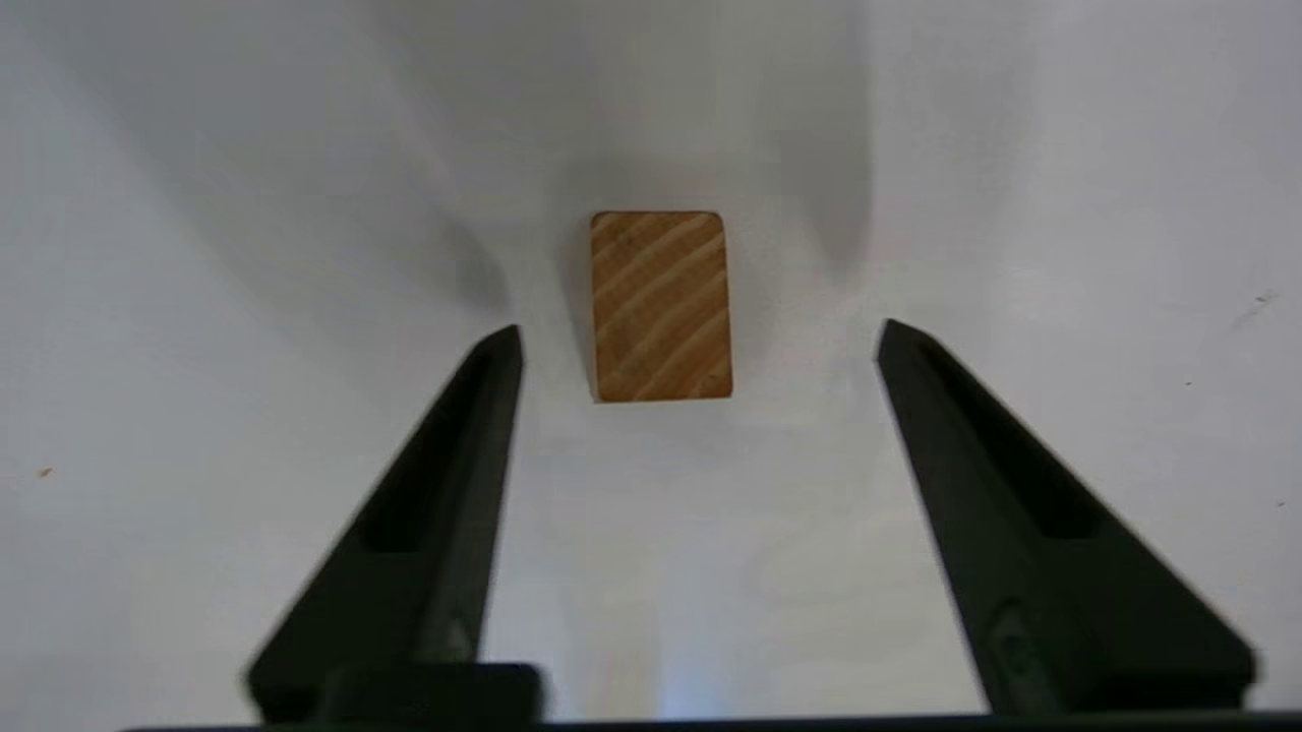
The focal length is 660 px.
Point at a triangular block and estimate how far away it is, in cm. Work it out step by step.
Location: (661, 305)
Edge pixels: (654, 212), (661, 401)
Size in the image = sqrt((661 - 654)**2 + (401 - 212)**2) = 189 px
Actual size ~ 3.5 cm
Distance from the camera = focal length * actual size / size in the image = 660 * 3.5 / 189 = 12.2 cm
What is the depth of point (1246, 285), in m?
0.156
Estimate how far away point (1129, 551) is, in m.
0.075
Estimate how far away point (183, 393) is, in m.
0.137
